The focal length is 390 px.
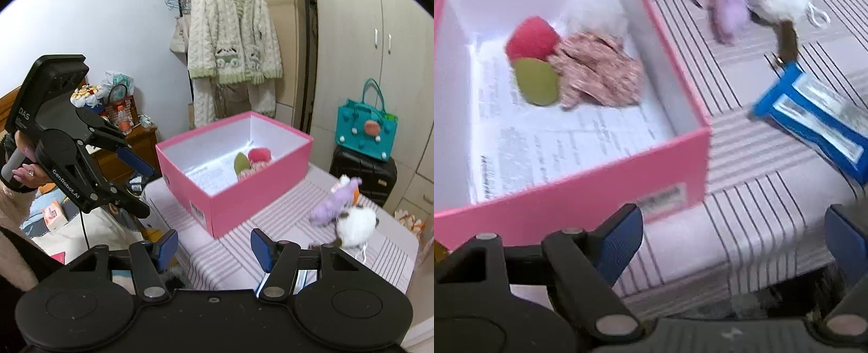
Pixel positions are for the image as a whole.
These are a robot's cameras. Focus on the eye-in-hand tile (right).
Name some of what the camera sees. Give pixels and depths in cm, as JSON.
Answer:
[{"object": "striped tablecloth", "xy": [762, 194], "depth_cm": 32.8}, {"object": "red ball", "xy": [532, 38], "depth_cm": 39.4}, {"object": "open pink box", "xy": [557, 184], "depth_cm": 22.8}, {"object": "blue packet", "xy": [823, 121], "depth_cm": 33.2}, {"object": "white fluffy toy", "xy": [597, 10], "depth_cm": 39.0}, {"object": "pink patterned cloth", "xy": [599, 71], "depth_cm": 36.0}]

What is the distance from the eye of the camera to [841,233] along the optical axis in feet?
0.40

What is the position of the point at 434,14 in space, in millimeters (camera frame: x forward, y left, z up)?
(326, 225, 147)

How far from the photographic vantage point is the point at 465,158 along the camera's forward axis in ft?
1.15

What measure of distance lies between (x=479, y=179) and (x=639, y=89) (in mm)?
177

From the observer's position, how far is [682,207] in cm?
31.8

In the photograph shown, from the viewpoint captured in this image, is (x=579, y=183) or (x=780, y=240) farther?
(x=780, y=240)

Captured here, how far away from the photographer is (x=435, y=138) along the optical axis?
287mm

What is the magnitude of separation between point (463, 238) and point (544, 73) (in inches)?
7.34

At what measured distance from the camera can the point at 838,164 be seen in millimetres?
322

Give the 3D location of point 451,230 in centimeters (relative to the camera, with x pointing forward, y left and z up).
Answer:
(23.6, 13.4, -3.9)

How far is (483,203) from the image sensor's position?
0.22m

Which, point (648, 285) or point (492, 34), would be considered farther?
point (492, 34)

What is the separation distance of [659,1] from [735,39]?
12.4 centimetres

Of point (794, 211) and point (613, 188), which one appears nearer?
point (613, 188)

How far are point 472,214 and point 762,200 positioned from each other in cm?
22.7

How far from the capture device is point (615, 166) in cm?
23.0

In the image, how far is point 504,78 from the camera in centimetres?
41.4
